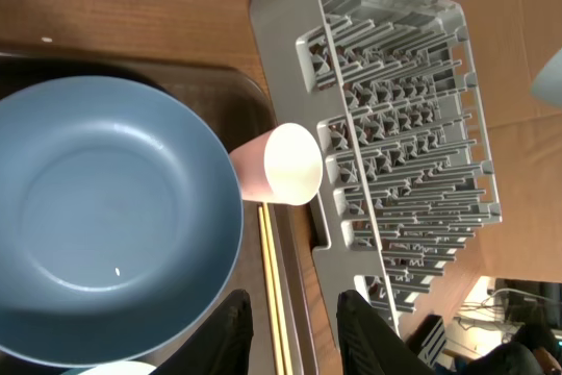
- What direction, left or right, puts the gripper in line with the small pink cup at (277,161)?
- Left
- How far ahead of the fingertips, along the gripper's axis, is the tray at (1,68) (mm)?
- About 180 mm
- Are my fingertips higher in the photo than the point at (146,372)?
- Yes
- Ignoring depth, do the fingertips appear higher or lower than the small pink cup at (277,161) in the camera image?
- Lower
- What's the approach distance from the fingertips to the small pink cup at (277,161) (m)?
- About 0.227 m
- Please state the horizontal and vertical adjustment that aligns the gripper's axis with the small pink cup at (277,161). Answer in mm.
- Left by 18 mm, then down by 47 mm
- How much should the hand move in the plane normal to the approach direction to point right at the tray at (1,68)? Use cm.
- Left by 21.0 cm, then up by 4.4 cm
